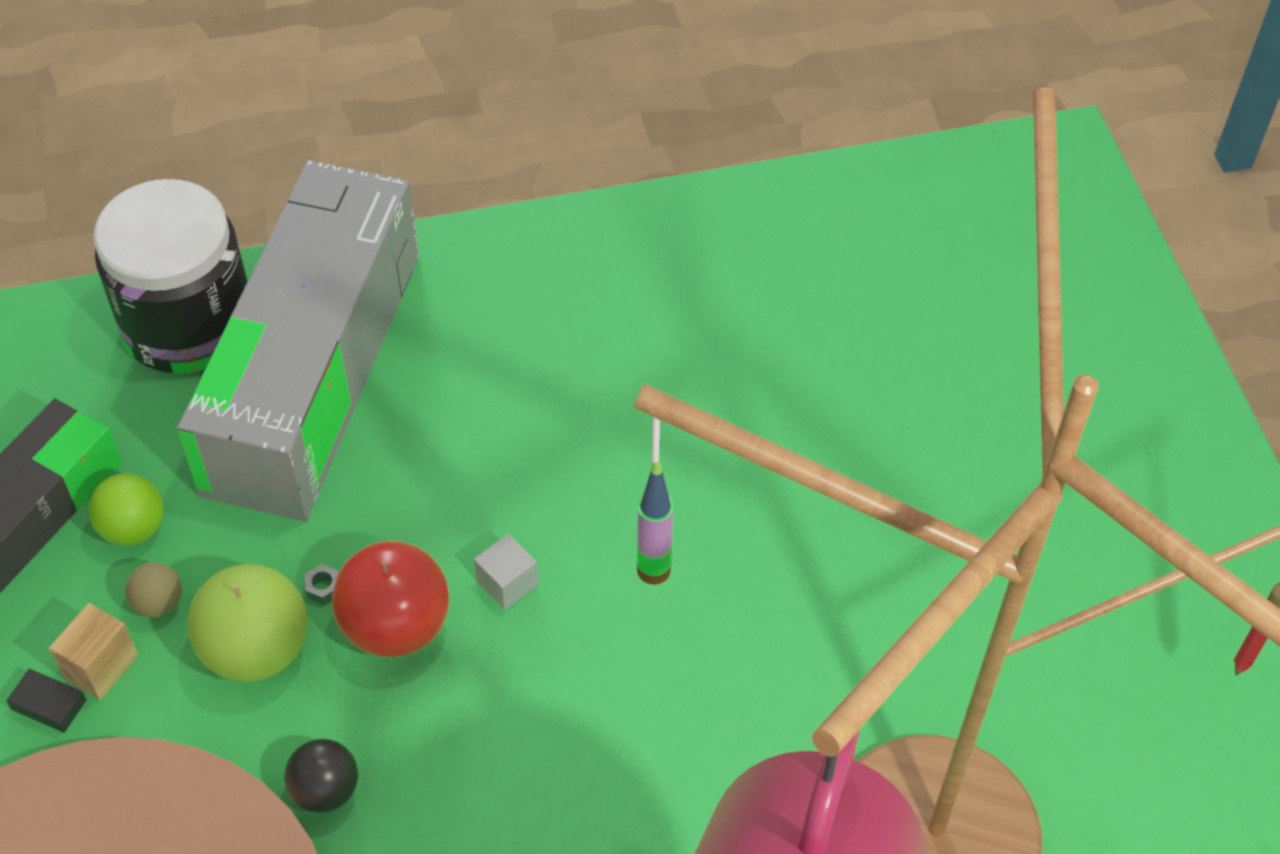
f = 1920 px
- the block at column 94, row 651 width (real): 4.2 cm.
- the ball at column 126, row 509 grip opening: 4.1 cm.
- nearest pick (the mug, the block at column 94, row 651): The mug.
